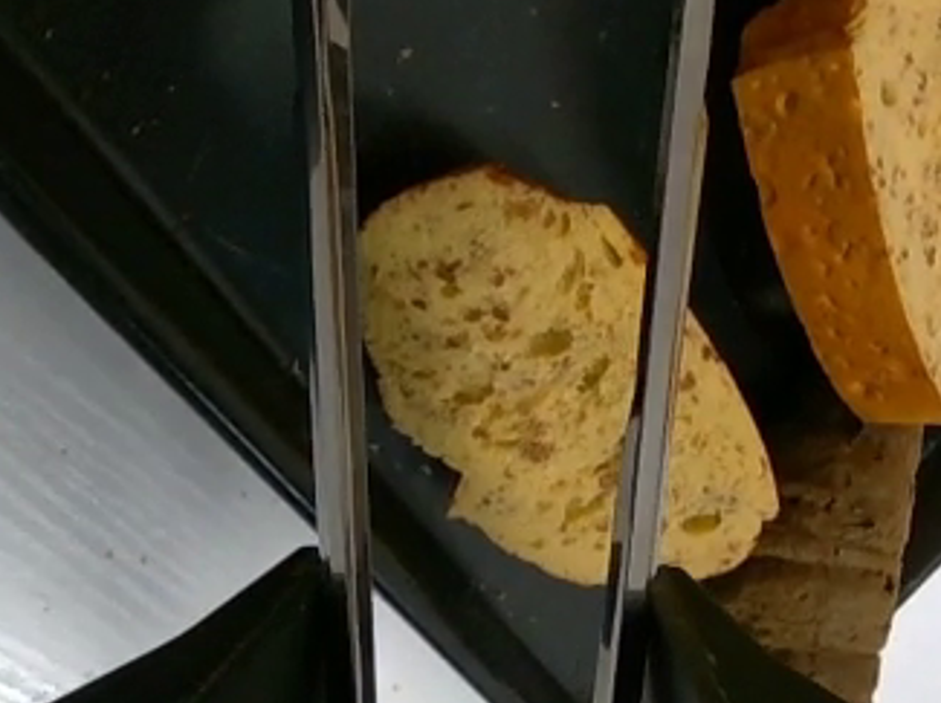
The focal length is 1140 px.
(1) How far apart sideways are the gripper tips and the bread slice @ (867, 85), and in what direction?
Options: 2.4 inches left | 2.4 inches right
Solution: 2.4 inches right
